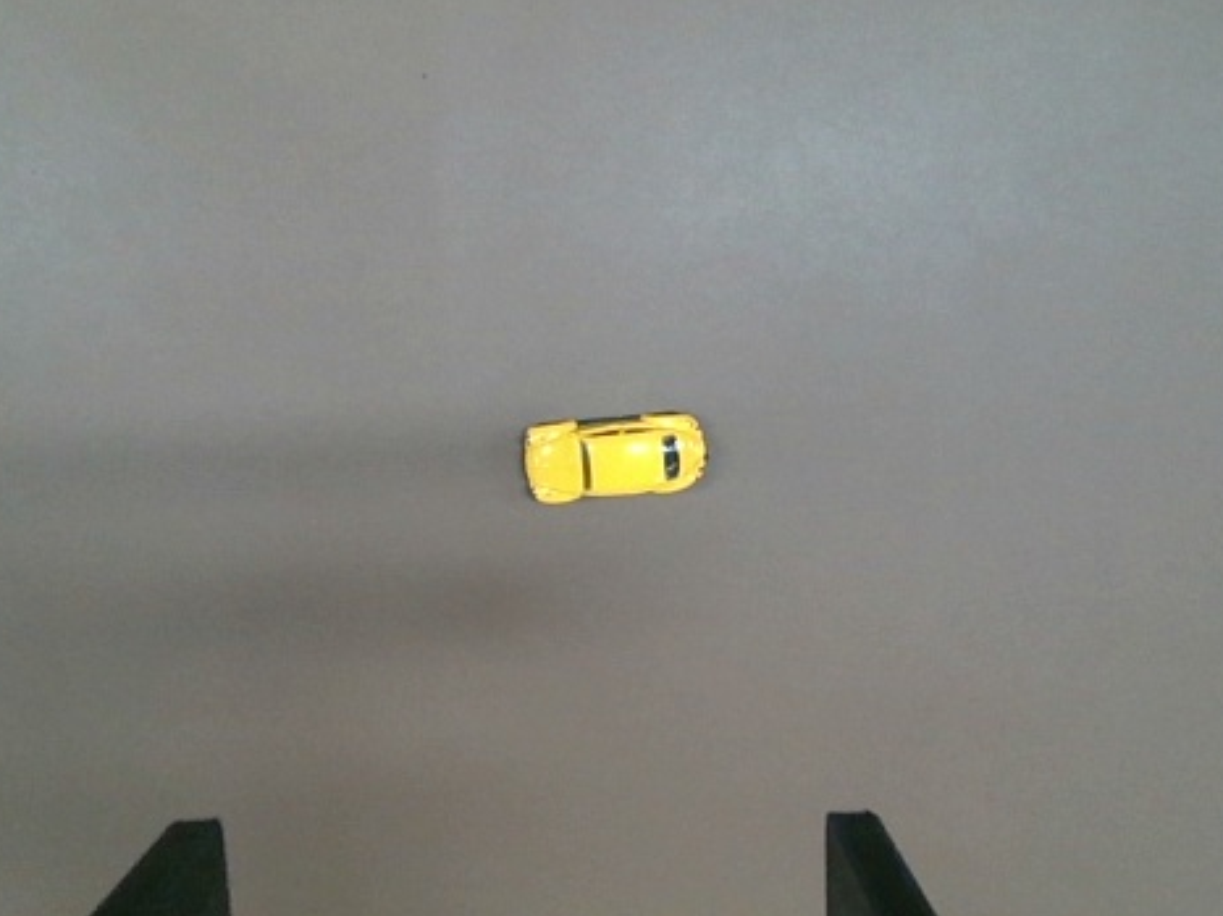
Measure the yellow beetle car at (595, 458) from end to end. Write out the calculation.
Actual size ~ 10.7 cm
Edges: (525, 465), (708, 449)
Size in pixels = sqrt((708 - 525)**2 + (465 - 449)**2) = 184 px
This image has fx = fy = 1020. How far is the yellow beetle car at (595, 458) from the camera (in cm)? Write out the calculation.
Depth = focal length * actual size / size in pixels = 1020 * 10.7 / 184 = 59.3 cm
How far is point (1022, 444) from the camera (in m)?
0.603
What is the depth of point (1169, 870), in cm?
64.5
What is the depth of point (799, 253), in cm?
59.1
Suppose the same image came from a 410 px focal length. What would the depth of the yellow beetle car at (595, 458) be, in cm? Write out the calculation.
Depth = focal length * actual size / size in pixels = 410 * 10.7 / 184 = 23.8 cm
